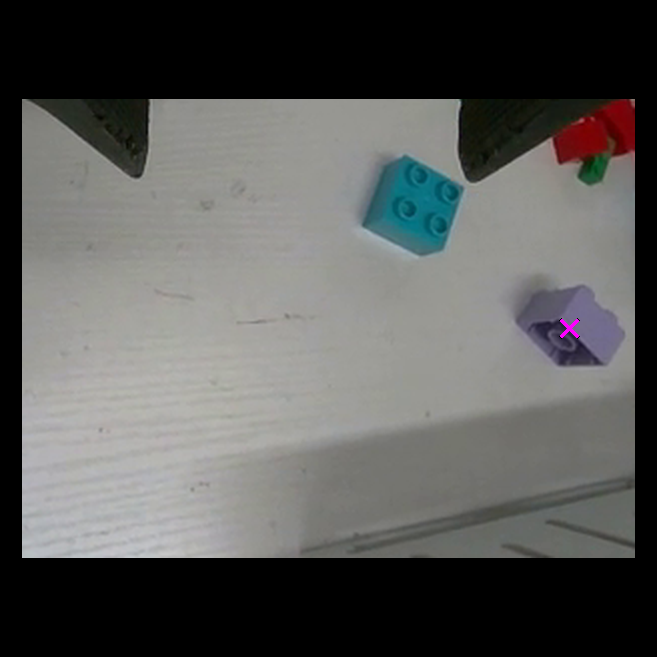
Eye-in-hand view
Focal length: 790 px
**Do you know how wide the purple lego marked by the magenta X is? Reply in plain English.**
Width-wise, the purple lego marked by the magenta X comes in at 1.7 inches.

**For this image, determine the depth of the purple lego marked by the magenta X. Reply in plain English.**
The purple lego marked by the magenta X sits 13.3 inches from the camera.

